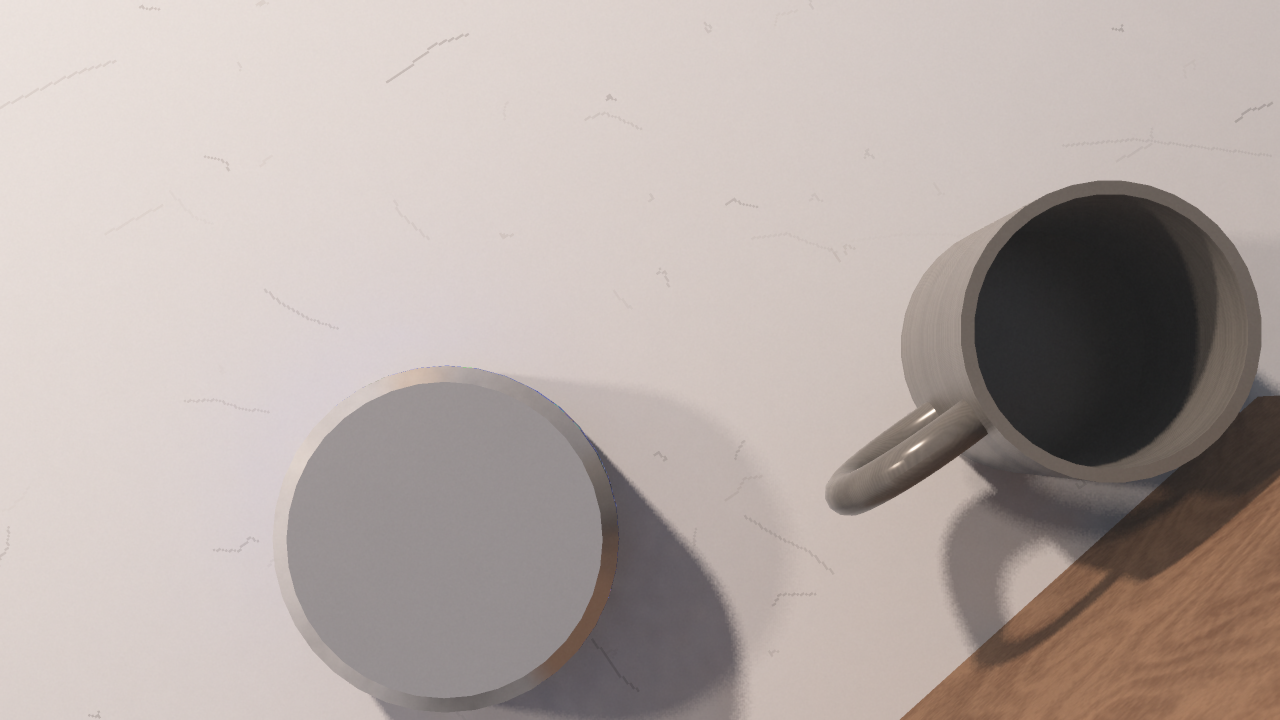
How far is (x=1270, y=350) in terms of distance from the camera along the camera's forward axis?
0.550 metres

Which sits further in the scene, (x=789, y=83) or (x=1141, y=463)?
(x=789, y=83)

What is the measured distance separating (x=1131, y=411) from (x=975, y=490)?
0.045 m

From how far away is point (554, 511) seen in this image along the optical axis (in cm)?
51.0

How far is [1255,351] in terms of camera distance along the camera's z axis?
0.457 metres

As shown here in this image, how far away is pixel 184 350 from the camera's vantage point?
1.788ft

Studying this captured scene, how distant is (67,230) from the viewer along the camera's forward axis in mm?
546

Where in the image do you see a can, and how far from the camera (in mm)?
(446, 538), 510 mm

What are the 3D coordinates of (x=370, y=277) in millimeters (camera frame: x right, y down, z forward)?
(-70, -22, 546)

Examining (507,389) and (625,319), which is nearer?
(507,389)

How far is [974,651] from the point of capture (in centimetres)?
54.6

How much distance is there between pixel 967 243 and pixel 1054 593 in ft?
0.319

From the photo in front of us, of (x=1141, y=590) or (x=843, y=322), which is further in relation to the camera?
(x=843, y=322)

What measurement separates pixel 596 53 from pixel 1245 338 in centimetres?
18.6

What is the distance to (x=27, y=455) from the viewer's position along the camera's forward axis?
54.4 cm

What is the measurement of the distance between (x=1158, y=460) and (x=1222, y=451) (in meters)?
0.079

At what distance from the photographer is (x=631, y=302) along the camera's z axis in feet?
1.796

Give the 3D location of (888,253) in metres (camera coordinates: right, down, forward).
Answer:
(0.065, -0.028, 0.549)
